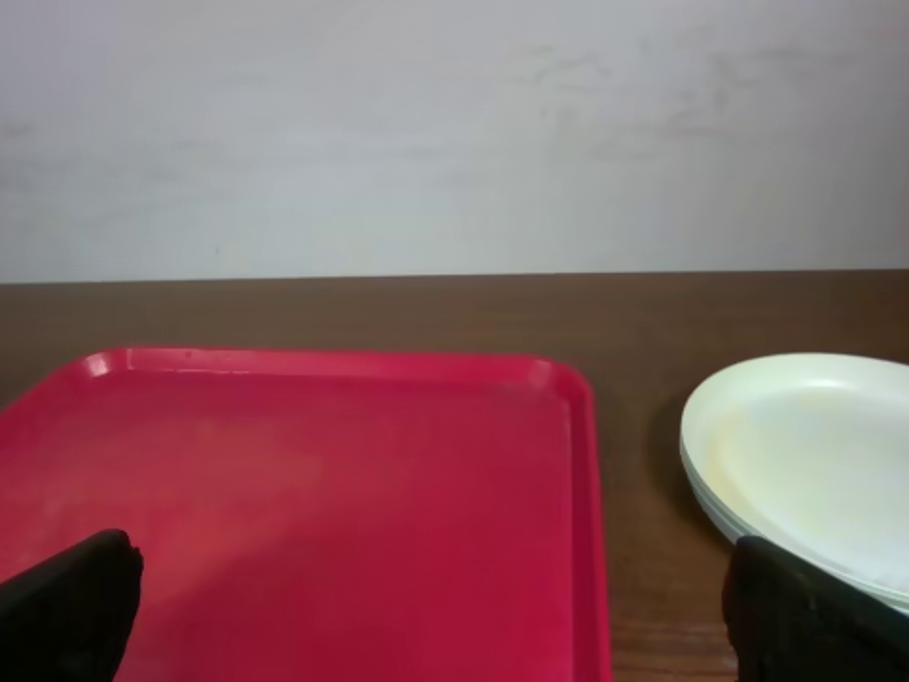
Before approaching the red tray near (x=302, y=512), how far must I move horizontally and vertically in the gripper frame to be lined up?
Move 7.3 cm left and 16.3 cm down.
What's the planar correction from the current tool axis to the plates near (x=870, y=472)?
The gripper should go 24.0 cm right and 13.3 cm down.
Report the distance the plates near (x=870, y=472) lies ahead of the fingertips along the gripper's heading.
20.2 cm or so.
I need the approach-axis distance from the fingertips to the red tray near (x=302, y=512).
Still 20.3 cm.
